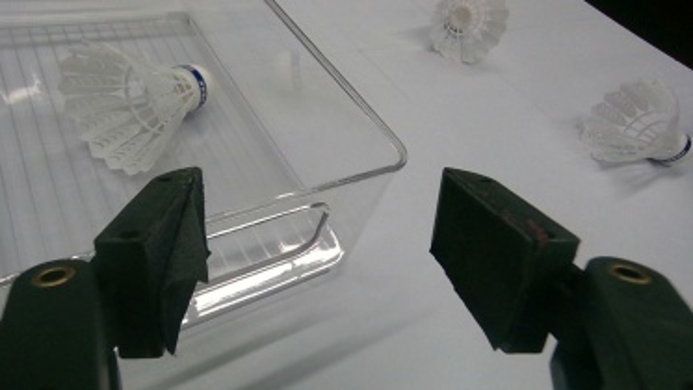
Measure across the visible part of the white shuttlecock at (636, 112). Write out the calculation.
Physical size ≈ 6.0 cm
Opposite edges: (635, 159), (638, 83)
Apparent size = √((638 - 635)² + (159 - 83)²) = 76 px
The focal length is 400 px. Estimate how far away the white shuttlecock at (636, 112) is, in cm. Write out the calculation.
Distance = focal length · physical size / apparent size = 400 · 6.0 / 76 = 31.6 cm
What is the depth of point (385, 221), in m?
0.23
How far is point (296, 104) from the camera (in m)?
0.28
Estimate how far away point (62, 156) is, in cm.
21.5
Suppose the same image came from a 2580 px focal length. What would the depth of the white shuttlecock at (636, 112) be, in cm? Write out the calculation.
Distance = focal length · physical size / apparent size = 2580 · 6.0 / 76 = 203.7 cm
